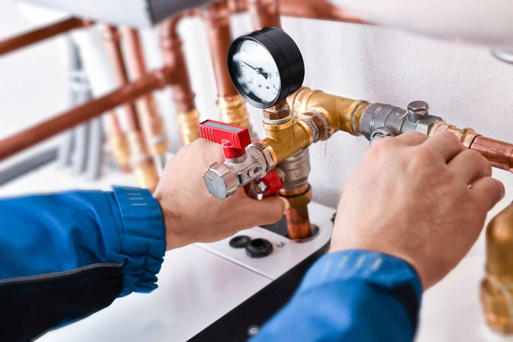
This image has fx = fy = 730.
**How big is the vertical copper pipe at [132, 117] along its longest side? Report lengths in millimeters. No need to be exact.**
Roughly 271 mm

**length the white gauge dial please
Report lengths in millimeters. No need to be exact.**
Roughly 60 mm

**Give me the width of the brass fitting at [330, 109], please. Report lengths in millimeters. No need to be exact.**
Roughly 46 mm

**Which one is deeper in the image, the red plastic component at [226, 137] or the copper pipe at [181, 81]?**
The copper pipe

